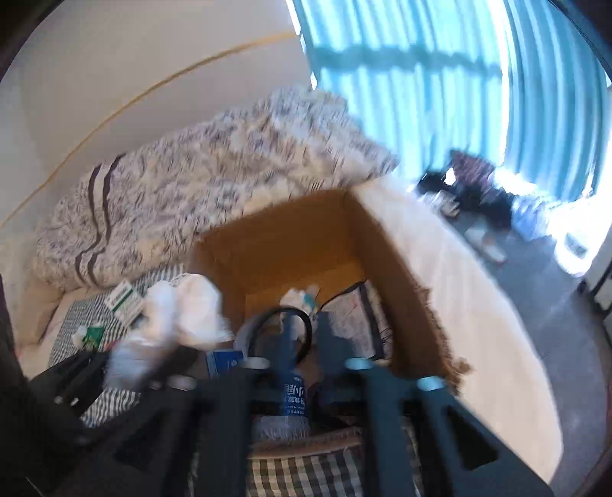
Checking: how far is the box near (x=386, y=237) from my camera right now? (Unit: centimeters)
Around 21.3 cm.
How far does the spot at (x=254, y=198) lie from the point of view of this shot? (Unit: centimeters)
Around 50.6 cm.
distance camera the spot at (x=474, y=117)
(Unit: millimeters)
Around 1180 mm.
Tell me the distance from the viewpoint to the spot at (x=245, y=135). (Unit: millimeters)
Around 610 mm.
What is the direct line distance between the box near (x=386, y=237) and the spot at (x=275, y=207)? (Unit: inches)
Around 6.2 in.
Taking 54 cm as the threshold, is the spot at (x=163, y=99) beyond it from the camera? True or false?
True.
